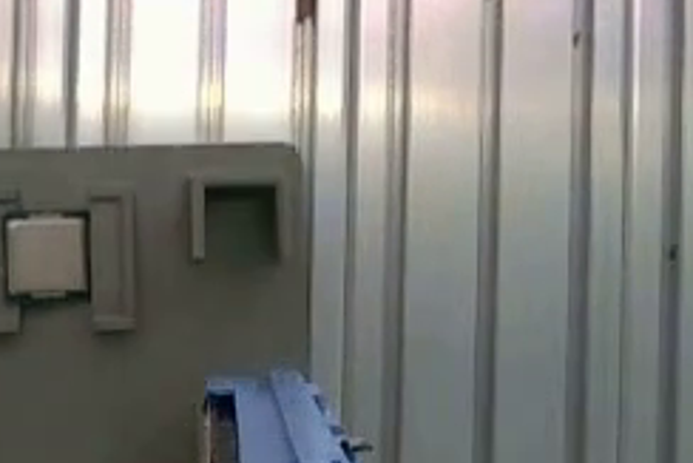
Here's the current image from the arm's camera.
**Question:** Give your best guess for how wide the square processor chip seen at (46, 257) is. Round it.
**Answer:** 0.03 meters

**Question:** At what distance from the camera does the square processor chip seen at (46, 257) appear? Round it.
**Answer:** 0.46 meters

